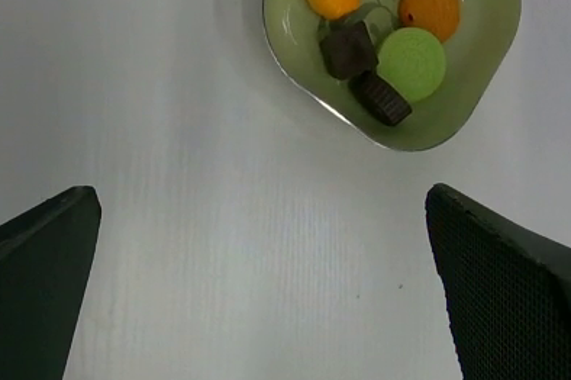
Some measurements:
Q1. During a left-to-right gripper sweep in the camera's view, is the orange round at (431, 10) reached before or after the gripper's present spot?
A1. After

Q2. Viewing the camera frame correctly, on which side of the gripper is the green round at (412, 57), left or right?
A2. Right

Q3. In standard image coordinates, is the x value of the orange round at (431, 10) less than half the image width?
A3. No

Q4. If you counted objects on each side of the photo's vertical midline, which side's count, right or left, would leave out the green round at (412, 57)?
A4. Left

